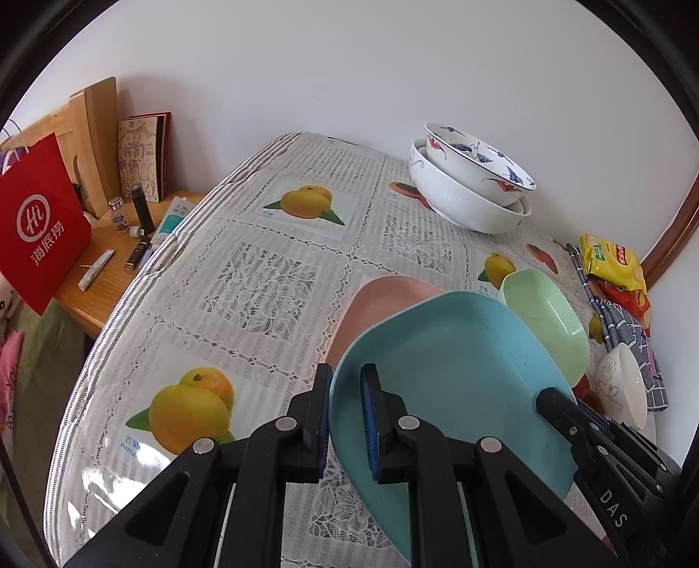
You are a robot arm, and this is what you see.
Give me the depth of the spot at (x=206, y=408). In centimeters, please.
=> 14.5 cm.
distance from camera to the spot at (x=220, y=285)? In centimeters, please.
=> 19.9 cm.
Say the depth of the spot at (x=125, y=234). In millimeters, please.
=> 406 mm.
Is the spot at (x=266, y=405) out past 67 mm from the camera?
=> Yes.
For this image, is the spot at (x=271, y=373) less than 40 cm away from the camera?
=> Yes.
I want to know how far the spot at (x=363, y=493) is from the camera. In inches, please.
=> 3.5 in.
